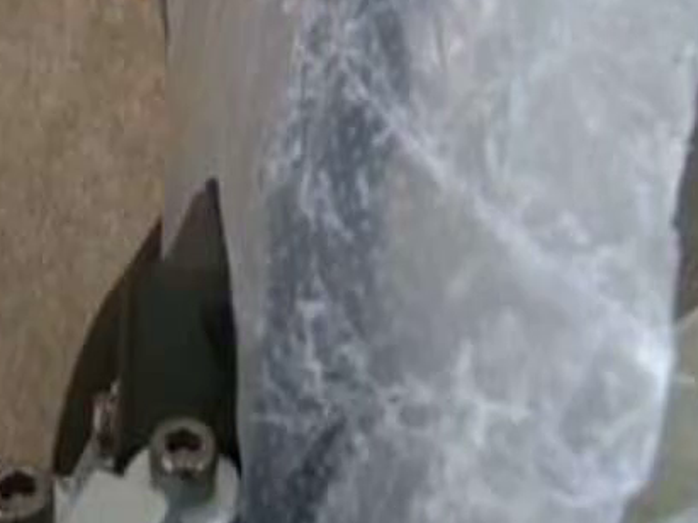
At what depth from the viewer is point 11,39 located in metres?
0.454

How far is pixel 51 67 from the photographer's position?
46.2cm

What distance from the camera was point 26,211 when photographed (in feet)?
1.368

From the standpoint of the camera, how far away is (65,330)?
40.4 cm

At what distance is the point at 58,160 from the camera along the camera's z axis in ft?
1.443

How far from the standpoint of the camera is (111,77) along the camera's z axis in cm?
48.1
